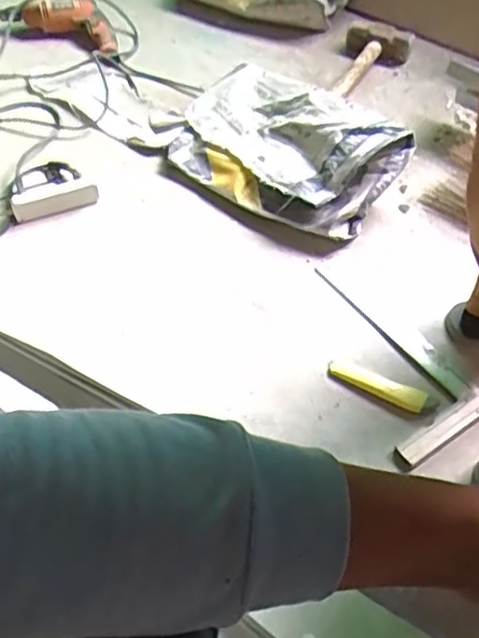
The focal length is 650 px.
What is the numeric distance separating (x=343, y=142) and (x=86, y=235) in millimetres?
463

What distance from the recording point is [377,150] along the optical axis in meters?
1.08

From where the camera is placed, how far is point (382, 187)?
3.605ft

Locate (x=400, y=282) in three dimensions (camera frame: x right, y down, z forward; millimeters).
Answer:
(260, -59, 1046)

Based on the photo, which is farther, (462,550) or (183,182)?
(183,182)

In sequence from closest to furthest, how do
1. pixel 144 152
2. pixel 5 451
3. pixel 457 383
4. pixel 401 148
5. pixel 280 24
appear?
pixel 5 451 < pixel 457 383 < pixel 401 148 < pixel 144 152 < pixel 280 24

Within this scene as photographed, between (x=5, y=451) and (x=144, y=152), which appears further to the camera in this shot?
(x=144, y=152)

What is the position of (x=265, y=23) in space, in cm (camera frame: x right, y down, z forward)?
(6.0, -65.5, 147.5)

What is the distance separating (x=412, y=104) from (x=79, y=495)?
49.99 inches

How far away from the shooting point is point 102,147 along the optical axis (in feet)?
4.07

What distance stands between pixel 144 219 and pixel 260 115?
0.30 meters

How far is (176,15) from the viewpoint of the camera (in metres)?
1.48

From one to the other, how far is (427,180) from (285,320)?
1.365 ft

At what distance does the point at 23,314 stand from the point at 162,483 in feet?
3.14

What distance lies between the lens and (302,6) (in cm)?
144.7

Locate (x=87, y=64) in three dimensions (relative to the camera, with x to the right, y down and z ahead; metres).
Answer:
(-0.320, -0.536, 1.412)

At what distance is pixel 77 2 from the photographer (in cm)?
148.9

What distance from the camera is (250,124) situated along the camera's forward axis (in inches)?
48.28

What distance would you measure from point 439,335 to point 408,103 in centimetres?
59.2

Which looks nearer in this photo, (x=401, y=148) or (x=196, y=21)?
(x=401, y=148)

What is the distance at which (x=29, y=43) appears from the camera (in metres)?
1.49

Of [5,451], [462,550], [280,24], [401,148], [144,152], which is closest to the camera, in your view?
[5,451]

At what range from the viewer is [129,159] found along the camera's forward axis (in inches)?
48.40
